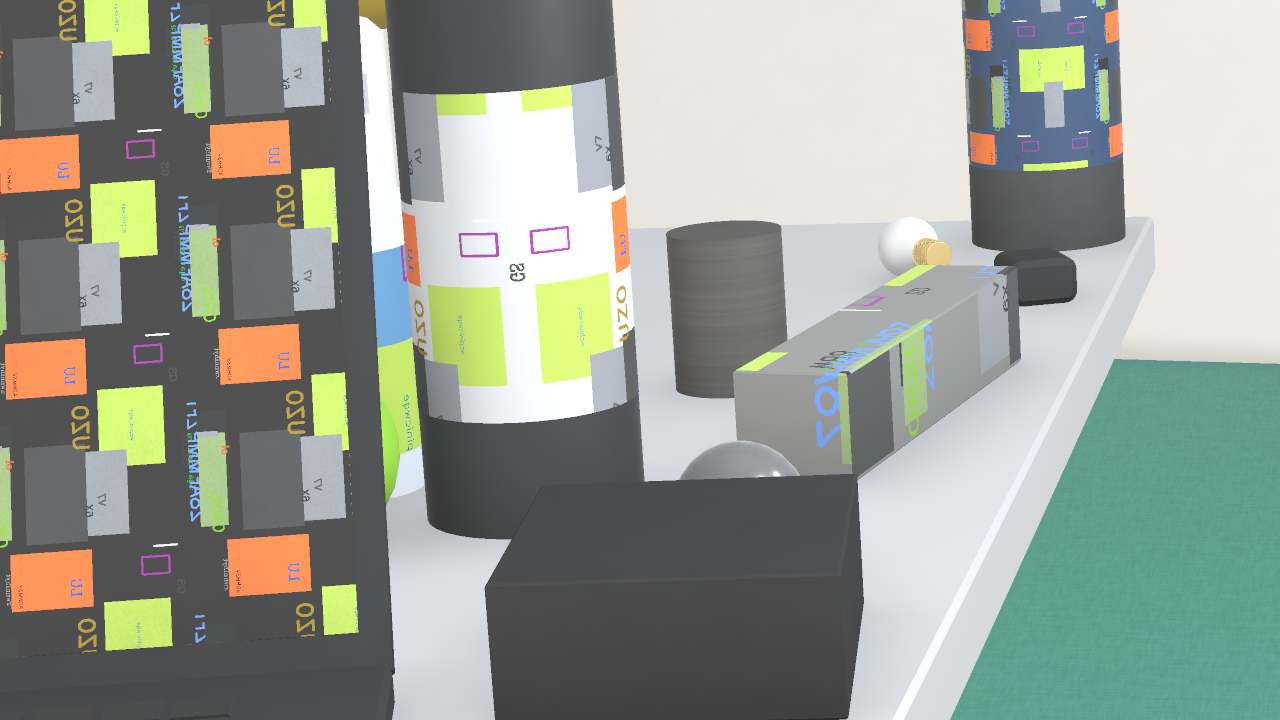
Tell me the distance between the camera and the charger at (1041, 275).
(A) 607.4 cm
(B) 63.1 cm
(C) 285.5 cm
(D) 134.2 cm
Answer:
D
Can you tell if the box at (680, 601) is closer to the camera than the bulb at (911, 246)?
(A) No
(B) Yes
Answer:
B
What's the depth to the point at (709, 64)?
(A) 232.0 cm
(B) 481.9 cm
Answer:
B
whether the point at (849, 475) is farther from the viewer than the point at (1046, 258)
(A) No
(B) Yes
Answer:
A
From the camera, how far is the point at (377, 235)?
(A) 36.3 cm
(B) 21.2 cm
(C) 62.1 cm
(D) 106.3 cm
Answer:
D
